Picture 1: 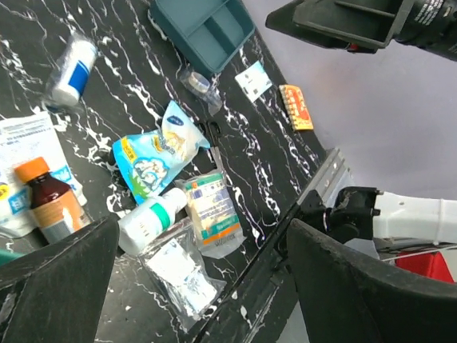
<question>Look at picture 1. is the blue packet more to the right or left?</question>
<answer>left</answer>
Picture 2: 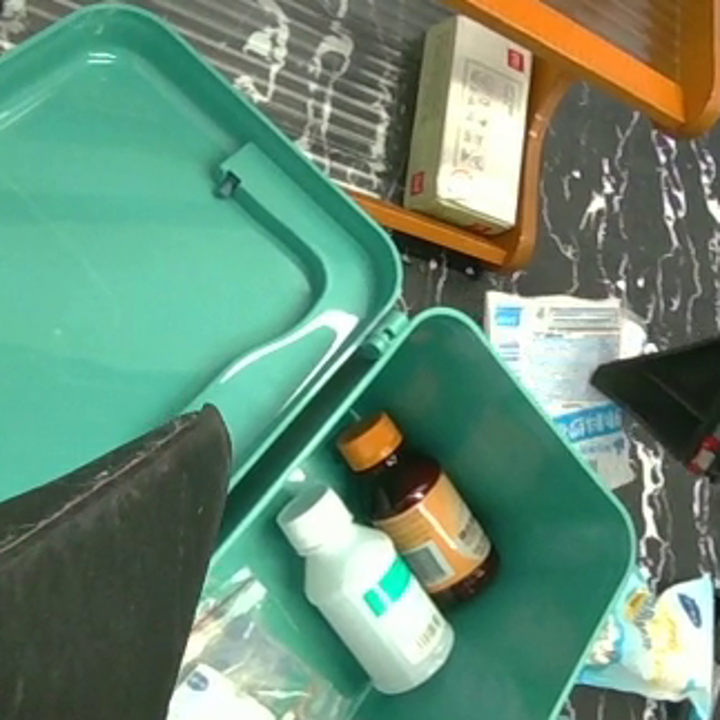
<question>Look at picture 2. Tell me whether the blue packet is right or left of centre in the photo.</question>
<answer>right</answer>
